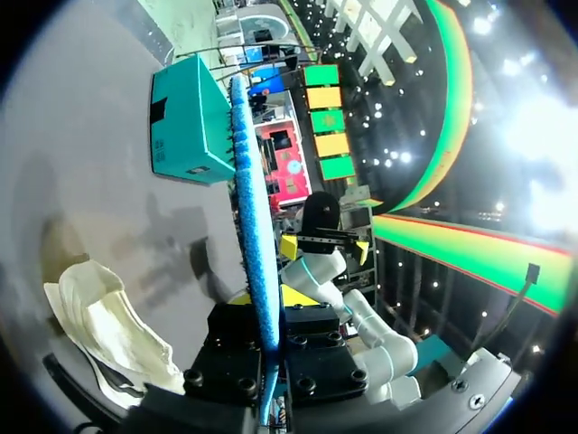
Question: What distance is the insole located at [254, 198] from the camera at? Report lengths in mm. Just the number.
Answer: 65

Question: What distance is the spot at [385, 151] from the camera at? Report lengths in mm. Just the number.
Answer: 5165

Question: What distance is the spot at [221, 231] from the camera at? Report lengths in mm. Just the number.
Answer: 760

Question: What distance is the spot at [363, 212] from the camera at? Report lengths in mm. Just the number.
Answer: 2409

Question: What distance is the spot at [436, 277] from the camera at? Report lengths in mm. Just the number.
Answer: 3603

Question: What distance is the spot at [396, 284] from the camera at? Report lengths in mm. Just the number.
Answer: 5256

